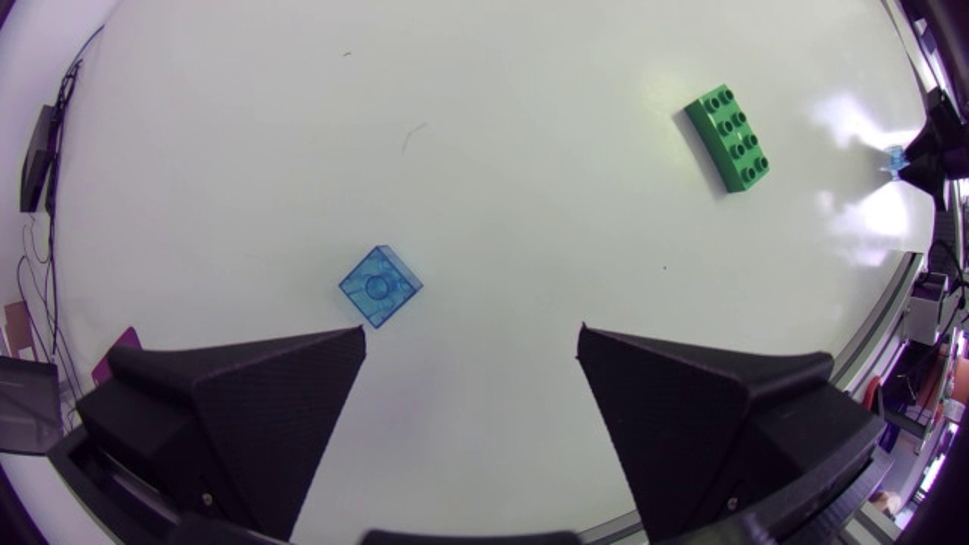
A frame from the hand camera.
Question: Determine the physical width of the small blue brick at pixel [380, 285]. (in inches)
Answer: 1.3 inches

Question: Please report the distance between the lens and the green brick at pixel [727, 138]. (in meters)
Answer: 0.156 meters

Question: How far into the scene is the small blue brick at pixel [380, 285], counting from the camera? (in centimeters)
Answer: 17.1 centimeters

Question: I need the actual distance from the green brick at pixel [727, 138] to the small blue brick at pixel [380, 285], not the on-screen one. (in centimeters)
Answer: 21.8 centimeters

